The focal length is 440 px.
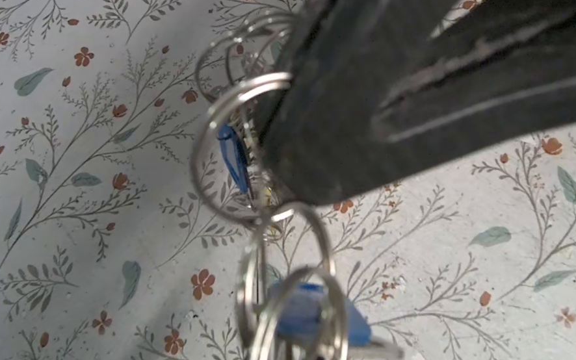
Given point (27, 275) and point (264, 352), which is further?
point (27, 275)

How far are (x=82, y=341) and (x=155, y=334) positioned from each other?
48 millimetres

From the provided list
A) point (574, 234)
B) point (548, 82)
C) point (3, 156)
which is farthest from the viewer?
point (3, 156)

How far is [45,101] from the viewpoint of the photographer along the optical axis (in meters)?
0.342

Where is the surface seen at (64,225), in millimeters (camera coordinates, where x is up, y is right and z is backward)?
(-28, -159, -313)

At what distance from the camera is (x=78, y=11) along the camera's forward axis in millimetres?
363

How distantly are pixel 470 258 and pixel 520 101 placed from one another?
0.241 m

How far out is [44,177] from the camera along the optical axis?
0.325 m

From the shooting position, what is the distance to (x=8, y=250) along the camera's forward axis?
31.3 centimetres

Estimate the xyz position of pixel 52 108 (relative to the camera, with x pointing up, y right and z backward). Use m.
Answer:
(0.054, -0.187, -0.340)

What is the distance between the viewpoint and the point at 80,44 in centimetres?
35.4

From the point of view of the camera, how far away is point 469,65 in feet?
0.229

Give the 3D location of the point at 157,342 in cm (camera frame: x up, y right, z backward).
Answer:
(-9.3, -8.3, -28.8)

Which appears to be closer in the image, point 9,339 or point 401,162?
point 401,162

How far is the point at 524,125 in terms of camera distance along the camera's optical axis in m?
0.066

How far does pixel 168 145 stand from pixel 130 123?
37 mm

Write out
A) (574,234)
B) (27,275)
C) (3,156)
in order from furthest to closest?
(3,156), (27,275), (574,234)

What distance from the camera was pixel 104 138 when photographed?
1.079 feet

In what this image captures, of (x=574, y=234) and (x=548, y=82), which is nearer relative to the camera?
(x=548, y=82)

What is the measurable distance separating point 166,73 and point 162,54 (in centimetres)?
1.7

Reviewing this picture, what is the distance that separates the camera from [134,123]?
0.330m

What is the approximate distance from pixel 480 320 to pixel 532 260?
4.8 cm

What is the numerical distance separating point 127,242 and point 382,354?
178mm
